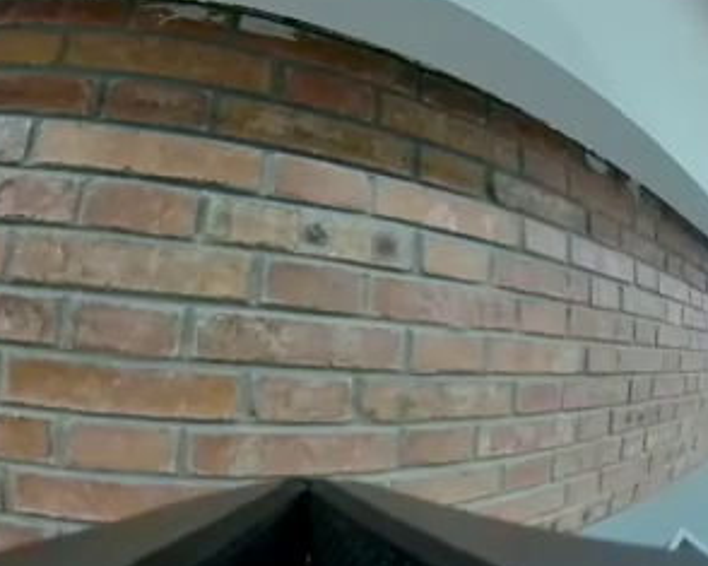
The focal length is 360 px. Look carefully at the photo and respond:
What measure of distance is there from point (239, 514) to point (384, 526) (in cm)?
3.6

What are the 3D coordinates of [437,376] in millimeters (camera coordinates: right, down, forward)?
(97, 108, 410)

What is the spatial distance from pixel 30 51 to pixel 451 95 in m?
0.495

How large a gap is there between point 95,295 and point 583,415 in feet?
2.262

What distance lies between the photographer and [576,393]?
521 mm

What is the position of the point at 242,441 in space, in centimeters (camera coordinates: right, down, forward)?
(-10.5, 15.1, 31.4)

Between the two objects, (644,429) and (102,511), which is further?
(644,429)

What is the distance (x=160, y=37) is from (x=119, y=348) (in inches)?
12.57

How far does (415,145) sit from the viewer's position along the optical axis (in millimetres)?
423

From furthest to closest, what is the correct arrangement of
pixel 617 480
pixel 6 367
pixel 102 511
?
pixel 617 480, pixel 102 511, pixel 6 367

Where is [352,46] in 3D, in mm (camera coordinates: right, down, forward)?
(4, -284, 399)

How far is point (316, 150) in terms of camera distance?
0.370 m

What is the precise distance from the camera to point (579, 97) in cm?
40.4

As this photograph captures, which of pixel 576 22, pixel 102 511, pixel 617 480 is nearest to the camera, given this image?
pixel 102 511

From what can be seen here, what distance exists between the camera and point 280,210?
0.350 m

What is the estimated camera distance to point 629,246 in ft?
2.036

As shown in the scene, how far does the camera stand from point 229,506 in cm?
8.0

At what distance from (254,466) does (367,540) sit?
28.8 cm

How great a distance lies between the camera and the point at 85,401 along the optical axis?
259 mm

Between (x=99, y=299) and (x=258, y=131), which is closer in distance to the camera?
(x=99, y=299)

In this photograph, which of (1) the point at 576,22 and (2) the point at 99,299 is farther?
(1) the point at 576,22

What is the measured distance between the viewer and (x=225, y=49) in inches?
13.28
